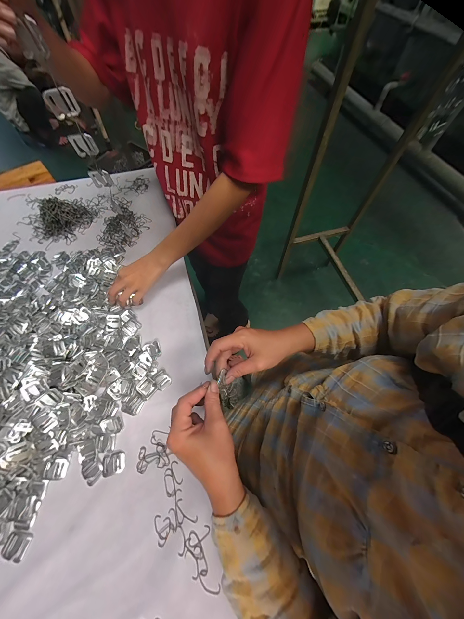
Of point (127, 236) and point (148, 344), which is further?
point (127, 236)

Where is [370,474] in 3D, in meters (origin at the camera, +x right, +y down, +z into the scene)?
(0.127, 0.152, 0.203)

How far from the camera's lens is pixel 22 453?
0.35m

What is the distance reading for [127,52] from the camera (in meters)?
0.40

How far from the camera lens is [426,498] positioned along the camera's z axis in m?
0.17

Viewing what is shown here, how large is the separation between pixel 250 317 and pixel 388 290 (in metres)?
0.94

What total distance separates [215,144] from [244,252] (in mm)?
275

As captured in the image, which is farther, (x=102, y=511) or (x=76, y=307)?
(x=76, y=307)

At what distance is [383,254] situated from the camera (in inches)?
59.52

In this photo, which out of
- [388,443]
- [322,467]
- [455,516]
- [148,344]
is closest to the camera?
[455,516]

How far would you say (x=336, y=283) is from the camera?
140.7 centimetres

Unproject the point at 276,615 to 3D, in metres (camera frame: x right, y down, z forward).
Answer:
(0.042, 0.288, 0.208)

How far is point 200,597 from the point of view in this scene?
0.30 m

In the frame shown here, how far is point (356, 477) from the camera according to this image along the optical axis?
8.12 inches

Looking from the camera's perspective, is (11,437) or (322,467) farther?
(11,437)

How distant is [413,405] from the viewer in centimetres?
21.9

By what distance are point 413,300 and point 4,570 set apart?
2.266 ft

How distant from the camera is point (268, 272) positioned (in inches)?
59.95

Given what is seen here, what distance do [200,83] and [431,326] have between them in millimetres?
469

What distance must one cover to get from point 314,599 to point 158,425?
0.948ft

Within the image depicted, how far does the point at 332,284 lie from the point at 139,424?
53.27 inches

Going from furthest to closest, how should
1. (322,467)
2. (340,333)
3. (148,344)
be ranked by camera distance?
(148,344), (340,333), (322,467)

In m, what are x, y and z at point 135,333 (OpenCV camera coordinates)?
(-0.204, 0.051, 0.468)
